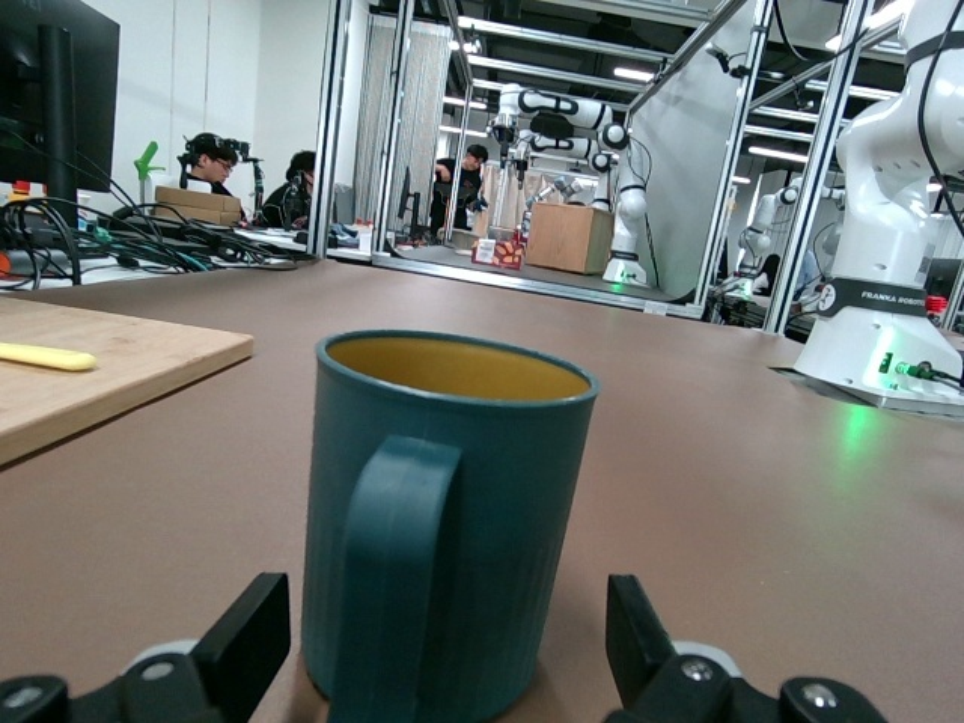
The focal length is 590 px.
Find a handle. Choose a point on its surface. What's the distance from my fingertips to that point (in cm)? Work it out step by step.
Where the fingertips would meet: pixel (450, 588), depth ≈ 16.4 cm
Handle: pixel (396, 505), depth ≈ 11.5 cm
Forward = object depth - fingertip depth = 11.5 - 16.4 = -4.9 cm
Right of the fingertips ≈ -0.7 cm
Down from the fingertips ≈ -3.5 cm
Total distance = √(forward² + right² + down²) = √((-4.9)² + (-0.7)² + (-3.5)²) = 6.1 cm
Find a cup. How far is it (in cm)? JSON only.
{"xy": [449, 437], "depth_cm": 13.0}
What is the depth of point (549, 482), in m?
0.149
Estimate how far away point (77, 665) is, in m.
0.159
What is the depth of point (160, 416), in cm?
33.8
